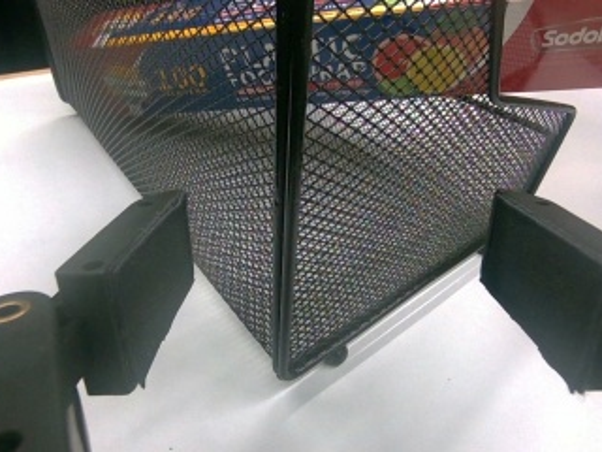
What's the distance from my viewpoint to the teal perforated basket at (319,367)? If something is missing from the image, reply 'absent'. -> absent
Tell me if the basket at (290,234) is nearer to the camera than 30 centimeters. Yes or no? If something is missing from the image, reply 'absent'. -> Yes
